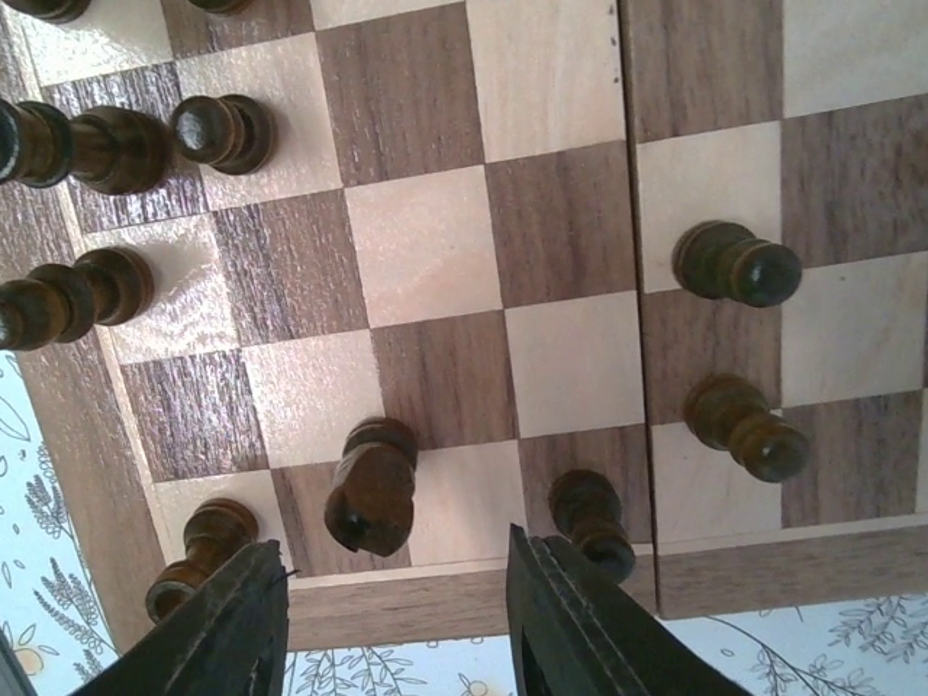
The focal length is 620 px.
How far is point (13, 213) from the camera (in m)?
0.138
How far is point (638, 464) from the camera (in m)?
0.143
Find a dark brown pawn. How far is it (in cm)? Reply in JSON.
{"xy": [734, 424], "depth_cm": 12.4}
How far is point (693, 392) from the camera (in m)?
0.137
